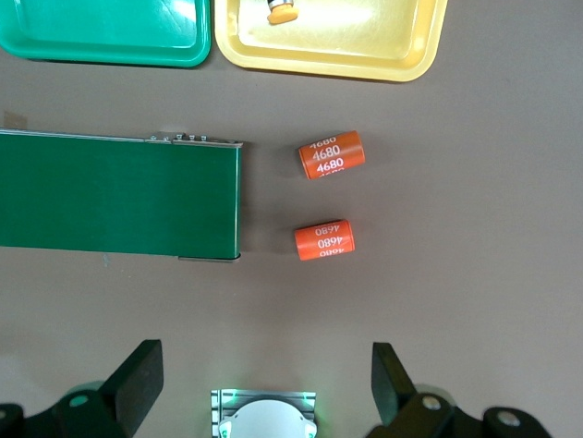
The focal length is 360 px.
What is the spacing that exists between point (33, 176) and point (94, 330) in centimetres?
30.1

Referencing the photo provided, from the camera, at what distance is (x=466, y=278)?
58.0cm

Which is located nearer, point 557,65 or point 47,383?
point 557,65

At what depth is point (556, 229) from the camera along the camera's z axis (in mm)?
549

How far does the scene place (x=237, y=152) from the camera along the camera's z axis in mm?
432

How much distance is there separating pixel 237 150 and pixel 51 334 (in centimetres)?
48.1

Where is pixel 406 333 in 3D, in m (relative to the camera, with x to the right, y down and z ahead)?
(0.202, 0.200, 0.622)

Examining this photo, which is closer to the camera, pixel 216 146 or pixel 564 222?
pixel 216 146

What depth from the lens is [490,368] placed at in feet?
2.15

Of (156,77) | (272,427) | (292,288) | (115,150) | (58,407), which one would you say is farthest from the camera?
(272,427)

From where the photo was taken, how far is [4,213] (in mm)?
450

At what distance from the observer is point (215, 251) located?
478 mm

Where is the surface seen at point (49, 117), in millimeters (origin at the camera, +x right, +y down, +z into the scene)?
(-322, -135, 475)

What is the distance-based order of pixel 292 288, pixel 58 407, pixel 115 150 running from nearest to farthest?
pixel 58 407
pixel 115 150
pixel 292 288

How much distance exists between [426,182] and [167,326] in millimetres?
479

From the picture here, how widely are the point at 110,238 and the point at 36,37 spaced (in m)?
0.26

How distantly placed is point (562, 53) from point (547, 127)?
0.308ft

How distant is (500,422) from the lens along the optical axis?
9.3cm

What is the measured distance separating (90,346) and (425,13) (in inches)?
28.47

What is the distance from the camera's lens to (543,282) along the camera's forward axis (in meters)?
0.58

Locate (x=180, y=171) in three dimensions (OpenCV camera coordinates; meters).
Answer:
(-0.134, -0.058, 0.434)

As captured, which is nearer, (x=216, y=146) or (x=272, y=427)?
(x=216, y=146)

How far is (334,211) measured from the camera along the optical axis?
533mm
